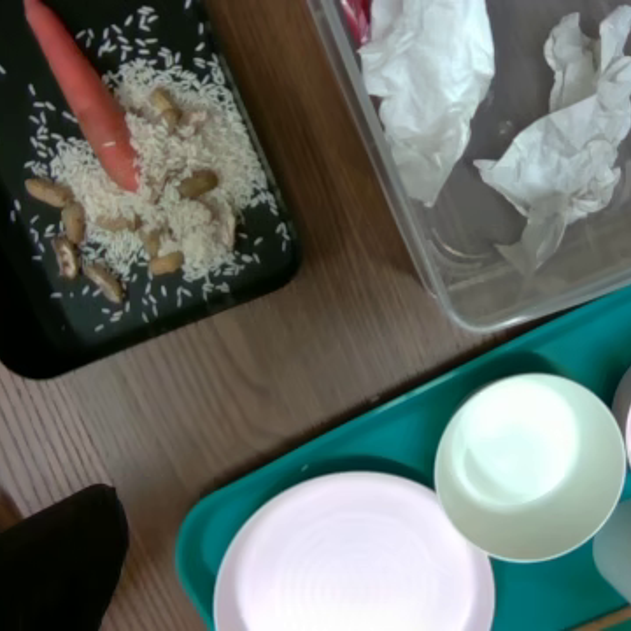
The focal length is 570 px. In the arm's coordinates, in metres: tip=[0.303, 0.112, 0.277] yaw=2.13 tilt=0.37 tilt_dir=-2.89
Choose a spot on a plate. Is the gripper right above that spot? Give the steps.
Plate: at (351, 560)
Going straight down, the gripper lands at: (345, 321)
Offset right in the image ≈ 0.004 m
Offset up in the image ≈ -0.165 m
Image right, in the arm's axes = (cos(yaw), sin(yaw)) = (cos(2.13), sin(2.13)) = (-0.531, 0.848)
Image up, in the arm's axes = (-sin(yaw), cos(yaw)) = (-0.848, -0.531)
Move = offset right · image right + offset up · image up = 0.004 · (-0.531, 0.848) + (-0.165) · (-0.848, -0.531) = (0.138, 0.091) m
Target = tip + move = (0.303, 0.112) + (0.138, 0.091) = (0.441, 0.203) m
Length of the move = √(0.138² + 0.091²) = 0.165 m
Lined up (within 0.02 m)? 0.165 ≥ 0.02, so no
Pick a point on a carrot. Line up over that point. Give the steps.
Carrot: at (93, 106)
Going straight down, the gripper lands at: (345, 321)
Offset right in the image ≈ -0.144 m
Offset up in the image ≈ 0.127 m
Image right, in the arm's axes = (cos(yaw), sin(yaw)) = (cos(2.13), sin(2.13)) = (-0.531, 0.848)
Image up, in the arm's axes = (-sin(yaw), cos(yaw)) = (-0.848, -0.531)
Move = offset right · image right + offset up · image up = -0.144 · (-0.531, 0.848) + 0.127 · (-0.848, -0.531) = (-0.031, -0.190) m
Target = tip + move = (0.303, 0.112) + (-0.031, -0.190) = (0.272, -0.078) m
Length of the move = √((-0.031)² + (-0.190)²) = 0.193 m
Lined up before the move (within 0.02 m)? 0.193 ≥ 0.02, so no
